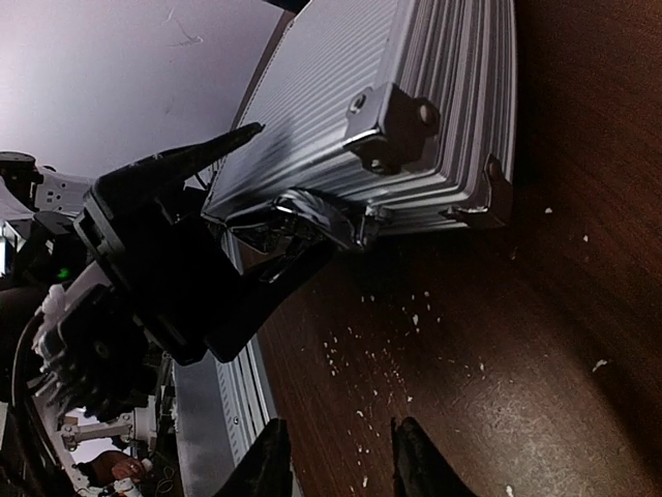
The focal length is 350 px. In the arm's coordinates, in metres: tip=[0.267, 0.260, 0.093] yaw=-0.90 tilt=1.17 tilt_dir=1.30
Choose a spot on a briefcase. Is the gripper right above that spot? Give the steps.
Briefcase: at (385, 98)
Spot straight below the gripper: (491, 409)
Error right in the image: about 0.039 m (measured in the arm's xy plane; from this camera angle, the point appears left of the landing spot)
Error up in the image: about 0.090 m
Image right, in the arm's axes = (cos(yaw), sin(yaw)) = (cos(-0.90), sin(-0.90)) = (0.622, -0.783)
Image up, in the arm's axes = (-sin(yaw), cos(yaw)) = (0.783, 0.622)
Move = error right * image right + error up * image up = 0.039 * (0.622, -0.783) + 0.090 * (0.783, 0.622) = (0.095, 0.025) m
Target = tip + move = (0.267, 0.260) + (0.095, 0.025) = (0.362, 0.285) m
Distance to move = sqrt(0.095^2 + 0.025^2) = 0.098 m
Lined up (within 0.02 m)? 0.098 >= 0.02, so no
